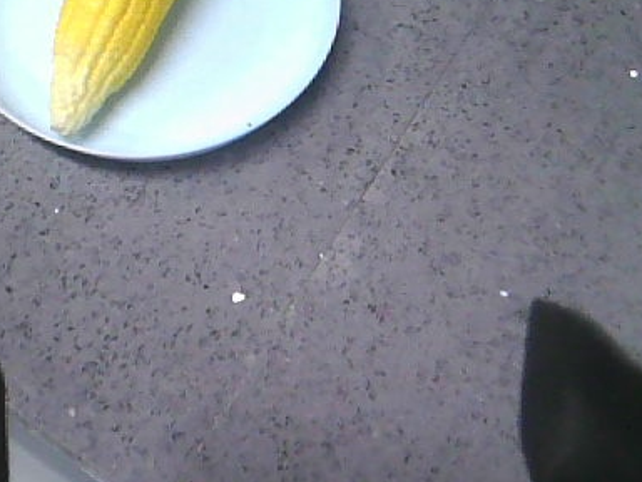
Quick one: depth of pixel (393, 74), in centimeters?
39.6 cm
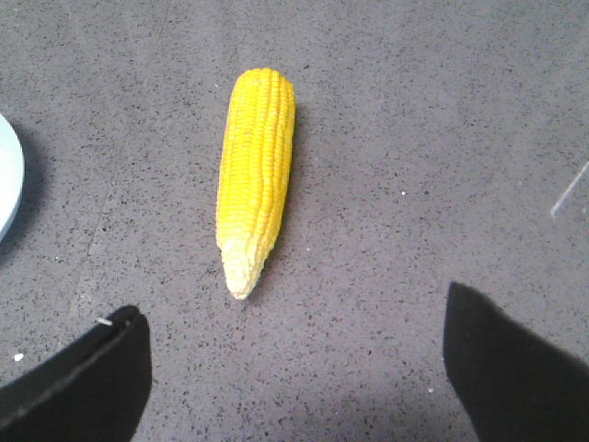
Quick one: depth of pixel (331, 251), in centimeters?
31.1 cm
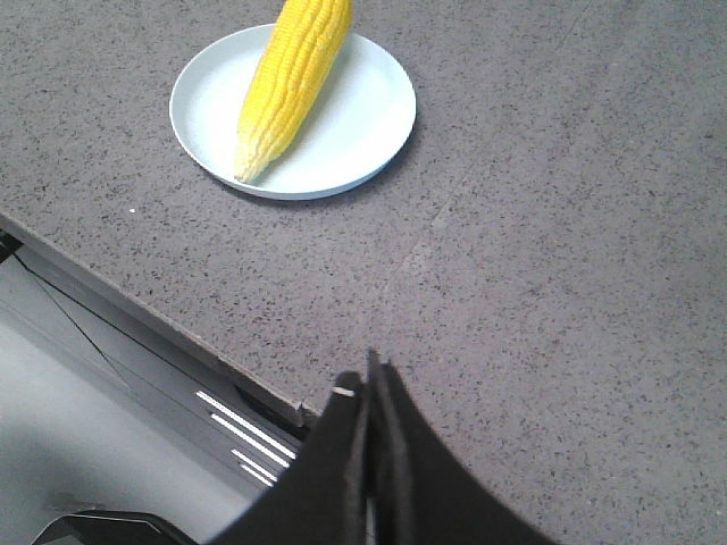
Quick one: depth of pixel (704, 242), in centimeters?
39.5 cm
